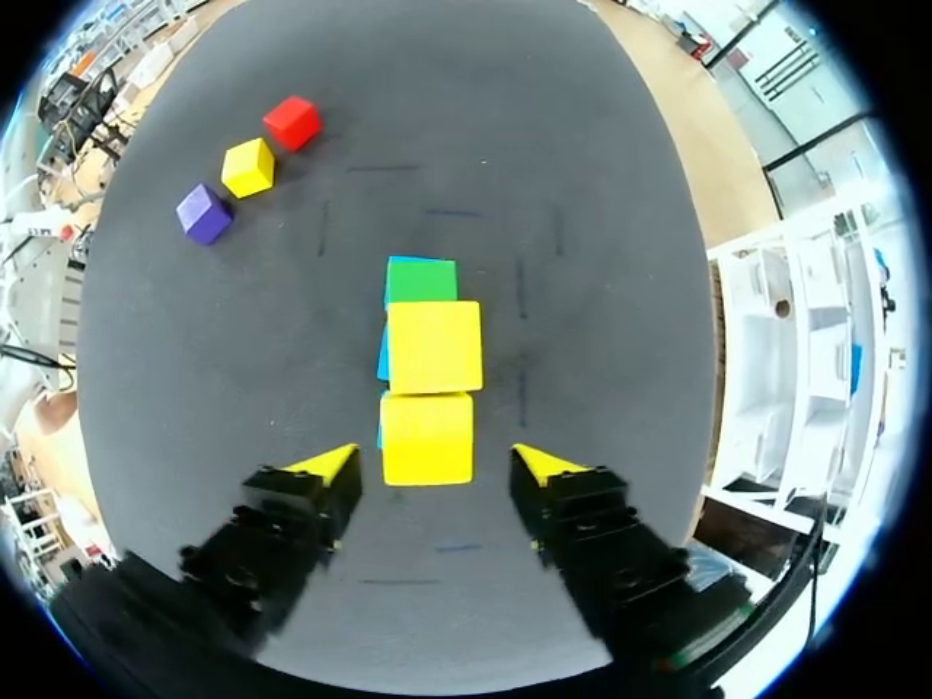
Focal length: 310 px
Set the gripper width for the yellow cube located at (434, 335): how wide is it? -> 2.9 cm
As seen in the photo, which lies farther from the camera: the yellow cube located at (434, 335) or the purple cube located at (206, 217)? -> the purple cube
how far is it the purple cube located at (206, 217) to the yellow cube located at (434, 335) -> 18.8 cm
